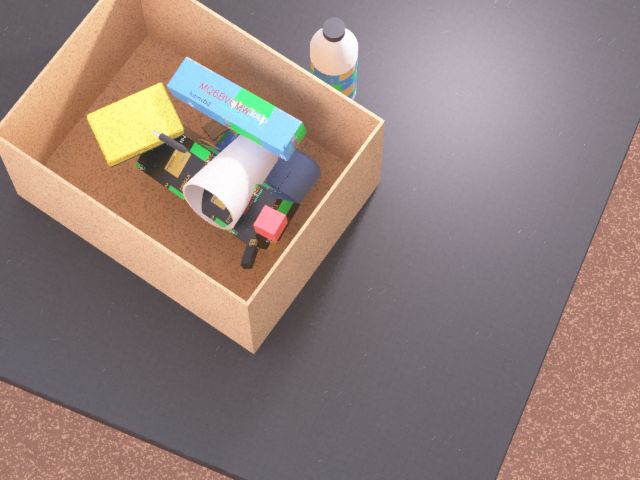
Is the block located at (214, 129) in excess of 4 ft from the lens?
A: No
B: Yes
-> B
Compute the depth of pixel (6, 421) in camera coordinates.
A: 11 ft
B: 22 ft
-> A
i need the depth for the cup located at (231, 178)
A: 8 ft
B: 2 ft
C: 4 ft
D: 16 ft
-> A
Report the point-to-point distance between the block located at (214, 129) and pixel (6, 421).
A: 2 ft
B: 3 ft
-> B
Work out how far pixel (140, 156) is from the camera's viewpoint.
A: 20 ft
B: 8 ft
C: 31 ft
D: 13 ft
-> B
